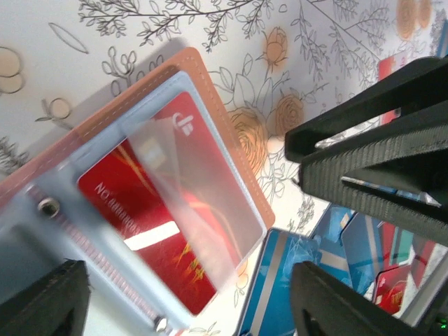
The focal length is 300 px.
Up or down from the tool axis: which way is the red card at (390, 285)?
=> Down
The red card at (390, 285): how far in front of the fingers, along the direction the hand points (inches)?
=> 6.1 inches
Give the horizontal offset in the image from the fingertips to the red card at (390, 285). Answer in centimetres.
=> Right by 20.4 centimetres
